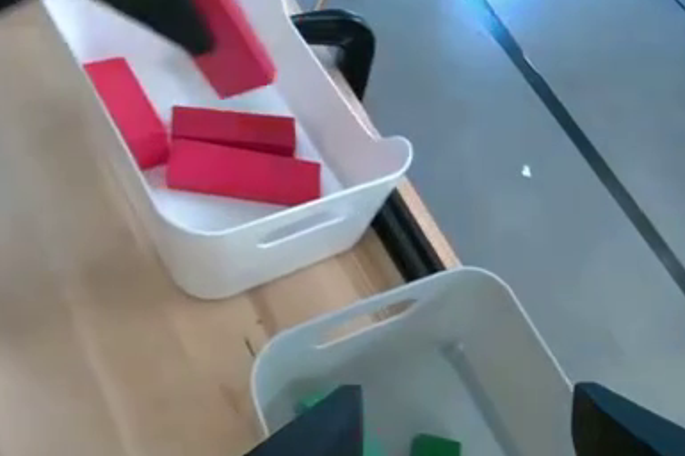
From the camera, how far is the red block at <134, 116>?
About 0.338 m.
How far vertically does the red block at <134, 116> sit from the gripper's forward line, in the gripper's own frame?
Up 0.042 m.
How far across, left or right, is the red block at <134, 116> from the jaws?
Left 0.181 m.
